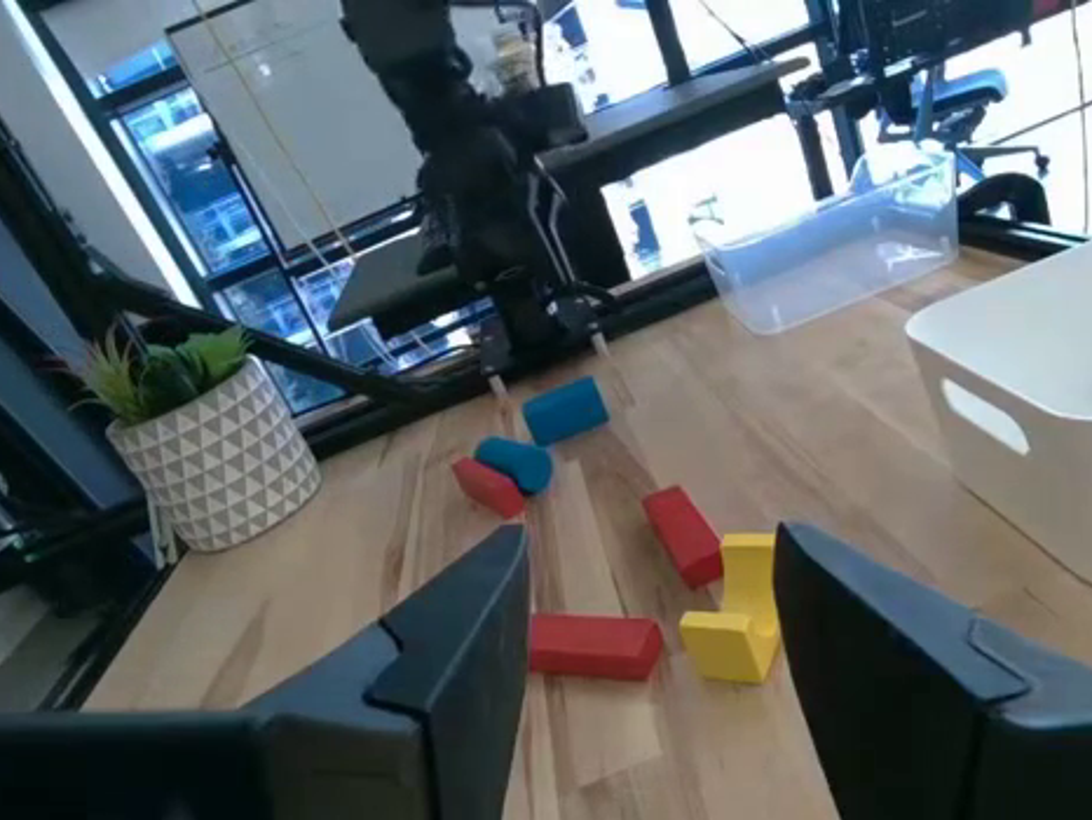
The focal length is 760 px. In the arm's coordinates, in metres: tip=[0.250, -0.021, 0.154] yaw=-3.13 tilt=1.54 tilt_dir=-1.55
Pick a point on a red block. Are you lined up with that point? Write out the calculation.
Red block: at (582, 645)
Going straight down, the gripper lands: below the picture
Gap right in the picture: about -0.070 m
Gap up in the picture: about 0.188 m
Picture right, in the arm's axes = (cos(yaw), sin(yaw)) = (cos(-3.13), sin(-3.13)) = (-1.000, -0.012)
Picture up, in the arm's axes = (-sin(yaw), cos(yaw)) = (0.012, -1.000)
Move = gap right * picture right + gap up * picture up = -0.070 * (-1.000, -0.012) + 0.188 * (0.012, -1.000) = (0.072, -0.187) m
New position = tip + move = (0.250, -0.021) + (0.072, -0.187) = (0.322, -0.208) m
Length of the move = sqrt(0.072^2 + (-0.187)^2) = 0.200 m
Lined up (within 0.02 m)? 0.200 >= 0.02, so no
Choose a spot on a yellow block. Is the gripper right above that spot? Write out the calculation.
Yellow block: at (732, 636)
Going straight down, the gripper lands: below the picture
Gap right in the picture: about -0.002 m
Gap up in the picture: about 0.153 m
Picture right, in the arm's axes = (cos(yaw), sin(yaw)) = (cos(-3.13), sin(-3.13)) = (-1.000, -0.012)
Picture up, in the arm's axes = (-sin(yaw), cos(yaw)) = (0.012, -1.000)
Move = gap right * picture right + gap up * picture up = -0.002 * (-1.000, -0.012) + 0.153 * (0.012, -1.000) = (0.004, -0.153) m
New position = tip + move = (0.250, -0.021) + (0.004, -0.153) = (0.254, -0.174) m
Length of the move = sqrt(0.004^2 + (-0.153)^2) = 0.153 m
Lined up (within 0.02 m)? 0.153 >= 0.02, so no
